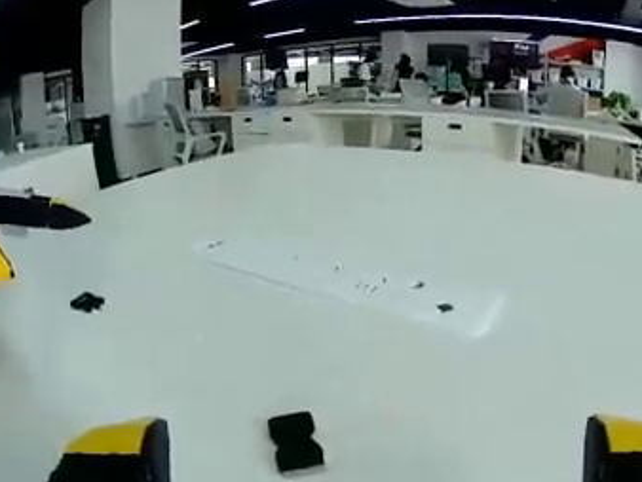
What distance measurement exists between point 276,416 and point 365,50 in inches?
205.83

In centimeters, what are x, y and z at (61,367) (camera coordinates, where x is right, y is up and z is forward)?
(-16.7, -7.7, 20.8)

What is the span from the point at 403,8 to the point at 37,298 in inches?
210.28

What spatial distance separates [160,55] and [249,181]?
4634 millimetres

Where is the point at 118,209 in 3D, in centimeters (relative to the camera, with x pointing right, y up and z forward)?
(-30.3, 4.8, 54.7)

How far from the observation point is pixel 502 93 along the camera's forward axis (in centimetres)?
342.8

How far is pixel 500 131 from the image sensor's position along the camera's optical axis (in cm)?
200.1

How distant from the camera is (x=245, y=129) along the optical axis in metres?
2.94

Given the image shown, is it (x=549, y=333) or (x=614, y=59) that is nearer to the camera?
(x=549, y=333)

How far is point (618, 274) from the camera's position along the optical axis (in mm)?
264

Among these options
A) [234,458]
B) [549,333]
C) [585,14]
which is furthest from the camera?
[585,14]

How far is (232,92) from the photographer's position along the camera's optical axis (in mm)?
3453

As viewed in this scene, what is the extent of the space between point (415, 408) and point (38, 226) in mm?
364

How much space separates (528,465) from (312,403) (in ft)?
0.34

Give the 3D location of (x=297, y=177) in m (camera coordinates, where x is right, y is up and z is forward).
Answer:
(-0.038, 0.100, 0.631)

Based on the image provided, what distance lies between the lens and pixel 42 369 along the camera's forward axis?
0.20 metres

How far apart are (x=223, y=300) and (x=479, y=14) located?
5591 millimetres

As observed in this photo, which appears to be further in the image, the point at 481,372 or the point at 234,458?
the point at 481,372

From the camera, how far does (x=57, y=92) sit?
4.52 meters

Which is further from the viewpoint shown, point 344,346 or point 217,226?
point 217,226

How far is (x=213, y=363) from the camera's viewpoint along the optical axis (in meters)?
0.21

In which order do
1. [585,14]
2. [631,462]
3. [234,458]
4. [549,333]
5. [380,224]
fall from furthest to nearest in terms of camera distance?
[585,14], [380,224], [549,333], [234,458], [631,462]

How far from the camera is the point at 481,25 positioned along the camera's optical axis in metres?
4.41
